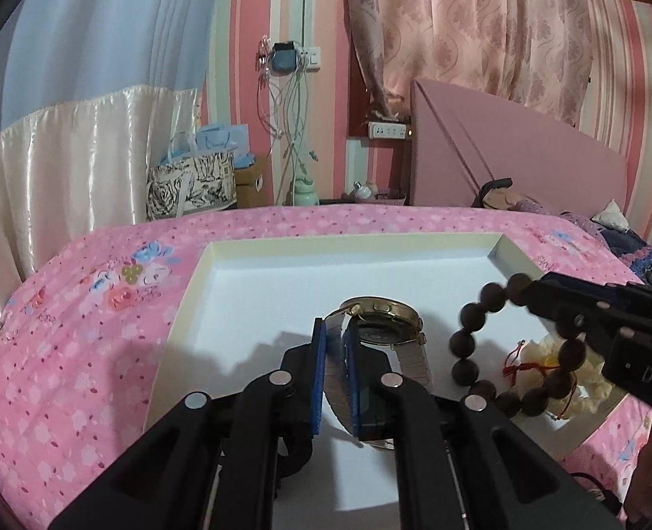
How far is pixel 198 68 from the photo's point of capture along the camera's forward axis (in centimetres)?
71.7

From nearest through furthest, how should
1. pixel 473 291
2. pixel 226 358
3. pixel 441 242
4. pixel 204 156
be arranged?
pixel 226 358, pixel 473 291, pixel 441 242, pixel 204 156

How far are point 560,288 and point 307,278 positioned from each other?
207 mm

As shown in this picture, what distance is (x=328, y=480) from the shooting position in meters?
0.113

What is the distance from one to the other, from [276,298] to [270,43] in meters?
0.957

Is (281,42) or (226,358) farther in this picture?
(281,42)

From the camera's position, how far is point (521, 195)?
0.981 meters

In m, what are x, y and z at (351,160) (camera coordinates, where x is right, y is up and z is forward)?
(0.098, 0.407, 1.007)

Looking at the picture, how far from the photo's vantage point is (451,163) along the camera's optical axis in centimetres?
90.1

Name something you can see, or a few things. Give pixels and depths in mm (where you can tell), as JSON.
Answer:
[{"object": "pink flowered bedspread", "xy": [93, 354]}, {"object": "red cord", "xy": [517, 367]}, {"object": "white tray", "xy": [264, 261], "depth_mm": 262}]

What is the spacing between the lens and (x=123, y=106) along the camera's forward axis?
1.105 feet

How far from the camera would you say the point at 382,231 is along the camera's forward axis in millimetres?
330

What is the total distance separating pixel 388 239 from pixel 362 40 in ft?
2.840

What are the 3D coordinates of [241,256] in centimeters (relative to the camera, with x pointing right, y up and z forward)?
(-8.2, 0.8, 25.7)

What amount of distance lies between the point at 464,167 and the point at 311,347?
3.462 feet

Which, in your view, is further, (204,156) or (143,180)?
(204,156)

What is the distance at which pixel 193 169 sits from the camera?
572 millimetres

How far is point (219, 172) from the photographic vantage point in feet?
2.006
